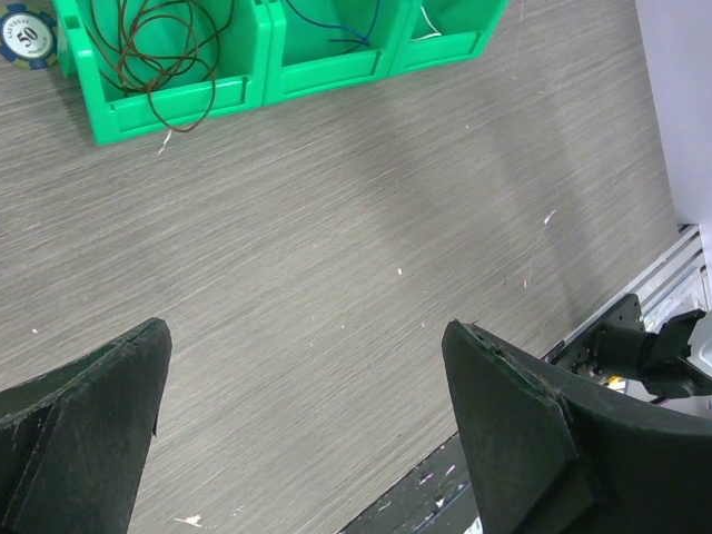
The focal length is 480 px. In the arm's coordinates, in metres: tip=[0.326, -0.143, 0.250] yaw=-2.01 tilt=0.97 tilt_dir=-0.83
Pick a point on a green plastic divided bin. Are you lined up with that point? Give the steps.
Green plastic divided bin: at (120, 114)
Spot straight below the gripper: (160, 291)
Gap right in the picture ≈ -0.033 m
Gap up in the picture ≈ 0.114 m
Picture right, in the arm's axes = (cos(yaw), sin(yaw)) = (cos(-2.01), sin(-2.01)) = (-0.425, -0.905)
Picture up, in the arm's axes = (-sin(yaw), cos(yaw)) = (0.905, -0.425)
Move = gap right × picture right + gap up × picture up = -0.033 × (-0.425, -0.905) + 0.114 × (0.905, -0.425) = (0.117, -0.019) m
New position = tip + move = (0.326, -0.143) + (0.117, -0.019) = (0.443, -0.162) m
Distance to move = √(0.117² + (-0.019)²) = 0.119 m
Lined up (within 0.02 m)? 0.119 ≥ 0.02, so no
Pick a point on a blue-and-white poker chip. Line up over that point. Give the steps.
Blue-and-white poker chip: at (22, 27)
Spot straight below the gripper: (160, 291)
Gap right in the picture ≈ -0.088 m
Gap up in the picture ≈ 0.173 m
Picture right, in the arm's axes = (cos(yaw), sin(yaw)) = (cos(-2.01), sin(-2.01)) = (-0.425, -0.905)
Picture up, in the arm's axes = (-sin(yaw), cos(yaw)) = (0.905, -0.425)
Move = gap right × picture right + gap up × picture up = -0.088 × (-0.425, -0.905) + 0.173 × (0.905, -0.425) = (0.194, 0.006) m
New position = tip + move = (0.326, -0.143) + (0.194, 0.006) = (0.520, -0.137) m
Distance to move = √(0.194² + 0.006²) = 0.194 m
Lined up already (within 0.02 m)? 0.194 ≥ 0.02, so no
